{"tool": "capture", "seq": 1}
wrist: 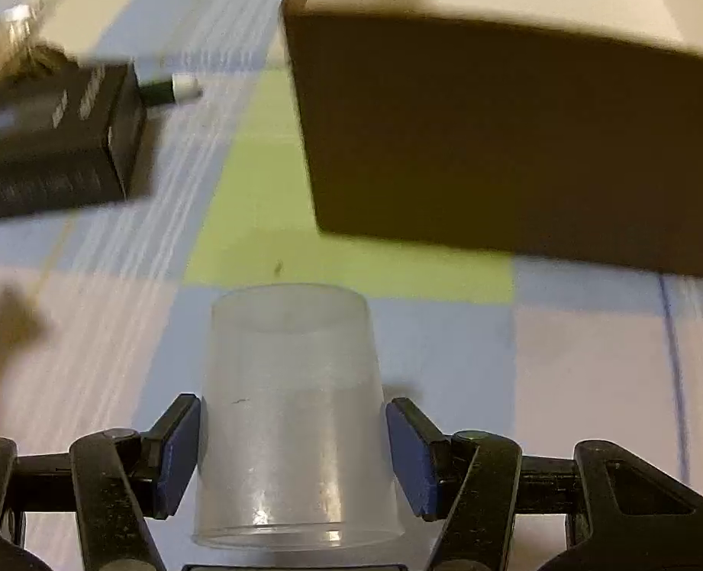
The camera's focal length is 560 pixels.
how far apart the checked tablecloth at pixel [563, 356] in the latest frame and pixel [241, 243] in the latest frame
~15.1 cm
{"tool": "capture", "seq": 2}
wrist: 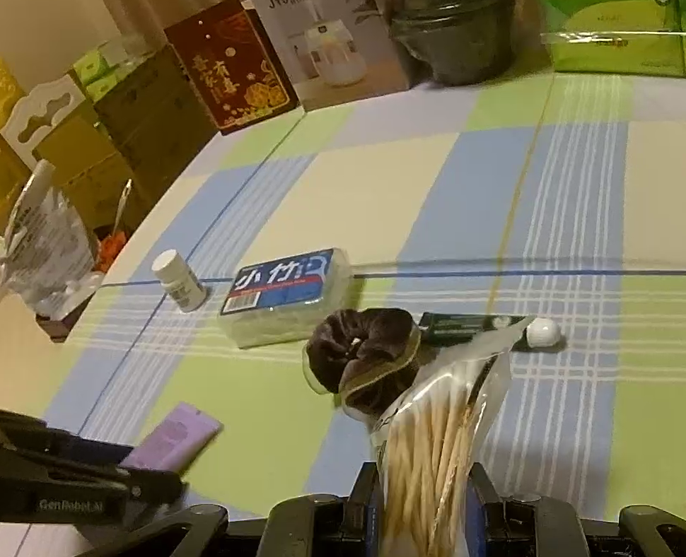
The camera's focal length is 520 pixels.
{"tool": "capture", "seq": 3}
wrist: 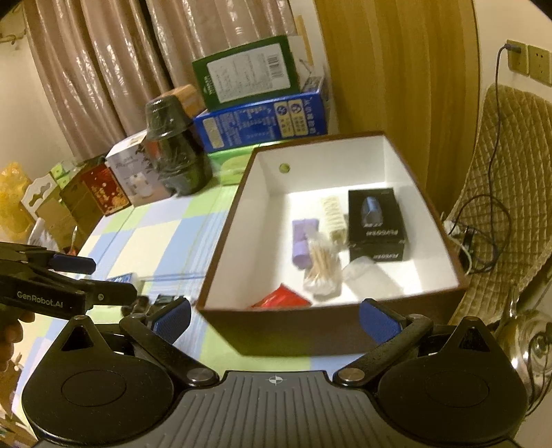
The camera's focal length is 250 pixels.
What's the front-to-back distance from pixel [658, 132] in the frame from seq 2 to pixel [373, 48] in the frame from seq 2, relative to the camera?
~17.3 cm
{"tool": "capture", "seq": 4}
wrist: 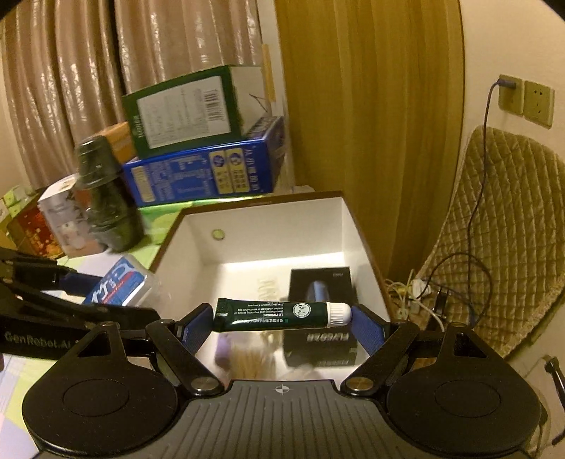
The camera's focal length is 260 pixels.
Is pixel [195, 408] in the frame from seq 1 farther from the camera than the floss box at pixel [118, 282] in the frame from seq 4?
nope
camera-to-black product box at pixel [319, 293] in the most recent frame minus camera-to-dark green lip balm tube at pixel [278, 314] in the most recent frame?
~17.5 cm
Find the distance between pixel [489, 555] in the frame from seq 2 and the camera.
~8.5 cm
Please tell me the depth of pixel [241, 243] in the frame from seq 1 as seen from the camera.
~26.1 cm
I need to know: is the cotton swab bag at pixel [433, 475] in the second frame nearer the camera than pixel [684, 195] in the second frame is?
yep
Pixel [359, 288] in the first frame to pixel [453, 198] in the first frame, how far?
~5.5 cm
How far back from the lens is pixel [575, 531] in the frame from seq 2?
~7.2 cm
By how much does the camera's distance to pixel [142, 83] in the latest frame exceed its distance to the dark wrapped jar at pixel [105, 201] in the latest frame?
~61.9 cm
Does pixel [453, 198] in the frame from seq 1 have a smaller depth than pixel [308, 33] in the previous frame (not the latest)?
yep
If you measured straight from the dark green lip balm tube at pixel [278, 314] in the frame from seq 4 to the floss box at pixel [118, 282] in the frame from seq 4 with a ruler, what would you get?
~11.9 cm
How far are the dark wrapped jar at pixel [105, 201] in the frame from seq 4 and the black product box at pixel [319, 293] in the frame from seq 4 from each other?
~43.9 cm
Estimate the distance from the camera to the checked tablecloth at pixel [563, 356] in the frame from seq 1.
~22.2 cm
